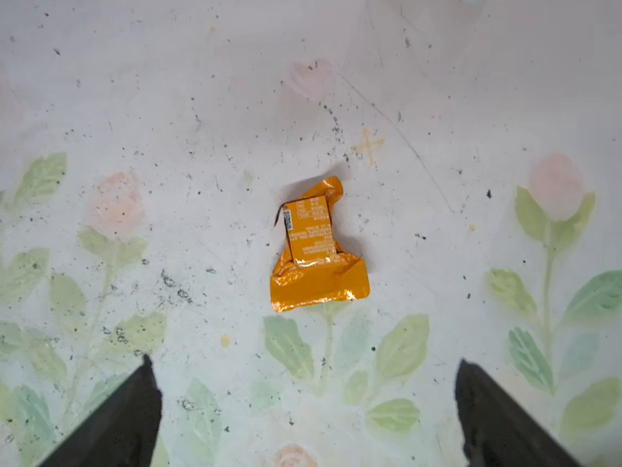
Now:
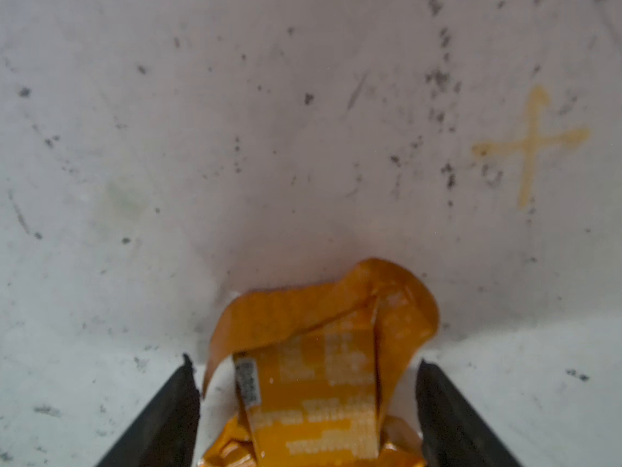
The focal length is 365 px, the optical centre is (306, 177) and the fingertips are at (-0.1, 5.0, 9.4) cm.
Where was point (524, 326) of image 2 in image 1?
[389, 213]
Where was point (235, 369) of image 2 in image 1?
[284, 216]
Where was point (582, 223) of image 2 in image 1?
[395, 169]
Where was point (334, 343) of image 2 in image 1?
[313, 202]
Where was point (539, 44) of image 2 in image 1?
[361, 117]
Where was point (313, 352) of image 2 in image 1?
[307, 205]
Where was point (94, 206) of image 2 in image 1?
[239, 178]
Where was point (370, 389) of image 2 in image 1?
[328, 221]
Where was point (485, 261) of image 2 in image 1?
[366, 186]
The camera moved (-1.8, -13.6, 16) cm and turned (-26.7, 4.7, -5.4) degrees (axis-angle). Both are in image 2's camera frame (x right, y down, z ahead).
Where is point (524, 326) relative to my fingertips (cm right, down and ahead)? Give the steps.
Match in image 1: (389, 213)
Lens distortion: small
Corrected for the turn = (389, 213) rotated by (26.7, -4.7, 5.4) degrees = (366, 44)
Parallax in y = 44 - 326 = -282 px
Pixels from centre = 44 - 177 = -133 px
Depth = (focal length × move down - pixels from centre × move ahead) / parallax = (365 × (-13.6) - (-133) × 16) / (-282) = (-4964 - (-2128)) / (-282) = -2836 / (-282) = 10.1 cm
Right of the camera ≈ 6.1 cm
Down from the camera ≈ 3.8 cm
From the fingertips = (right, down, depth) - fingertips = (6.1, 3.8, 10.1) - (-0.1, 5.0, 9.4) = (6.2, -1.2, 0.7) cm
Between the fingers? no
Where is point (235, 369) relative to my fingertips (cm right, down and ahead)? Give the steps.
Match in image 1: (284, 216)
Lens distortion: small
Corrected for the turn = (284, 216) rotated by (26.7, -4.7, 5.4) degrees = (256, 35)
Parallax in y = 35 - 369 = -334 px
Pixels from centre = 35 - 177 = -142 px
Depth = (focal length × move down - pixels from centre × move ahead) / parallax = (365 × (-13.6) - (-142) × 16) / (-334) = (-4964 - (-2272)) / (-334) = -2692 / (-334) = 8.1 cm
Right of the camera ≈ -1.6 cm
Down from the camera ≈ 3.9 cm
From the fingertips = (right, down, depth) - fingertips = (-1.6, 3.9, 8.1) - (-0.1, 5.0, 9.4) = (-1.5, -1.1, -1.3) cm
Between the fingers? maybe
